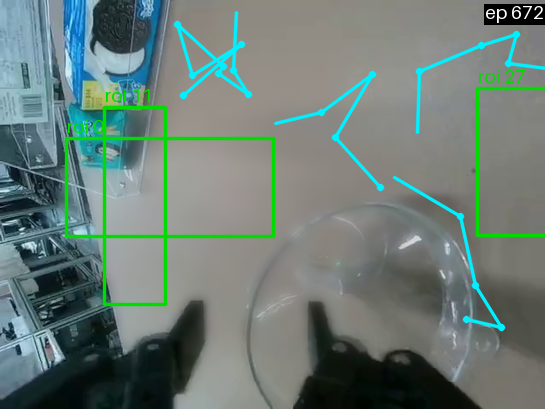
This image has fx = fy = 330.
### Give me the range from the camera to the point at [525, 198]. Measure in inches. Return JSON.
{"result_in": 5.7}

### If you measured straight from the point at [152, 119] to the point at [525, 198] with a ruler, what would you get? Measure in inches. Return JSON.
{"result_in": 13.9}

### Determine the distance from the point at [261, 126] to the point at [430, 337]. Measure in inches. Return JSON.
{"result_in": 7.2}

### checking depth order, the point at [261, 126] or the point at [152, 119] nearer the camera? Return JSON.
{"result": "point at [261, 126]"}

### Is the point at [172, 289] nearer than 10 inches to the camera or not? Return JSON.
{"result": false}

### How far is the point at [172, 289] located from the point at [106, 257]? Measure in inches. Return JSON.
{"result_in": 10.9}

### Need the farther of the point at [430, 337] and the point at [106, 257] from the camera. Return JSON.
{"result": "point at [106, 257]"}

